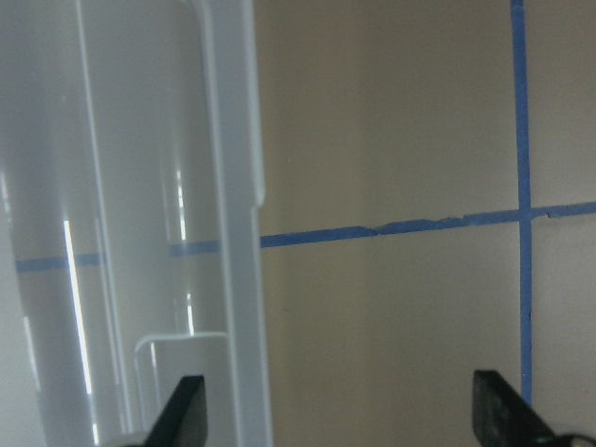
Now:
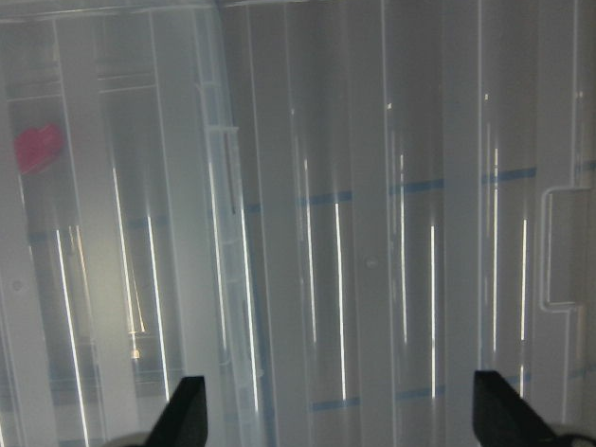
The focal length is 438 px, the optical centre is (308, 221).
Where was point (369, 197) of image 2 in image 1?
out of view
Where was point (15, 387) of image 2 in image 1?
out of view
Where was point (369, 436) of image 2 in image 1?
out of view
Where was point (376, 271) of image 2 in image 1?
out of view
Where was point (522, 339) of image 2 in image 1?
out of view
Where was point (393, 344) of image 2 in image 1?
out of view
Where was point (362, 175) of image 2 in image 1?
out of view
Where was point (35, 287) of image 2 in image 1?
out of view
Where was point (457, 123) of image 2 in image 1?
out of view
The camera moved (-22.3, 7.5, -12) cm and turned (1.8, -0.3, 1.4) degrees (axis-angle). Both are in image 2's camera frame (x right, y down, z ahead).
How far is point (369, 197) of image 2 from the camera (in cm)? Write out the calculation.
In image 1: out of view, so can't triangulate
Depth by eye ≈ 30.0 cm
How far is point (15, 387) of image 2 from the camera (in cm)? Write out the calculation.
In image 1: out of view, so can't triangulate
Depth by eye ≈ 30.7 cm
